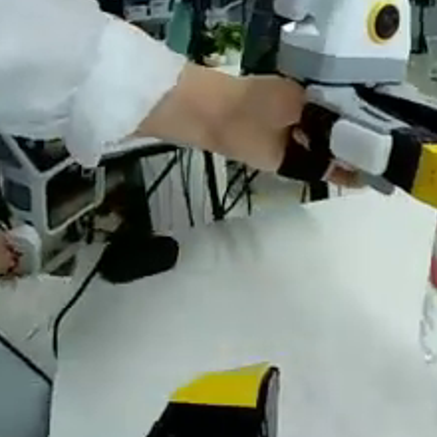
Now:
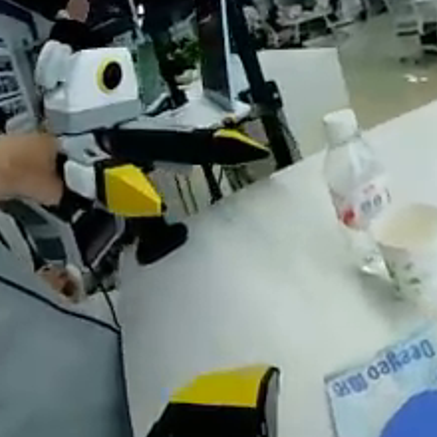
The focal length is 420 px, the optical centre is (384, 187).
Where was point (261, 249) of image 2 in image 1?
[288, 317]
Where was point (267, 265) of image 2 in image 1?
[298, 350]
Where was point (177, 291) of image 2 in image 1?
[148, 347]
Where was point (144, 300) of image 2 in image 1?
[95, 343]
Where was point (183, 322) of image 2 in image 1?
[151, 411]
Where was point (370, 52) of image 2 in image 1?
hidden
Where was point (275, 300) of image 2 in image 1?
[312, 423]
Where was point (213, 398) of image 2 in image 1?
on the gripper
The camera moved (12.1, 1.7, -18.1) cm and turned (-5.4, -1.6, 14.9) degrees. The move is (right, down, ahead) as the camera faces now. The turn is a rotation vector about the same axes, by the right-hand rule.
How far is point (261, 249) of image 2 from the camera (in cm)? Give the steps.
Same point in image 1: (288, 317)
Lens distortion: too large to triangulate
Estimated depth ~ 55.6 cm
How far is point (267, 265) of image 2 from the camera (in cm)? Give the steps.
Same point in image 1: (298, 350)
Lens distortion: too large to triangulate
Estimated depth ~ 51.6 cm
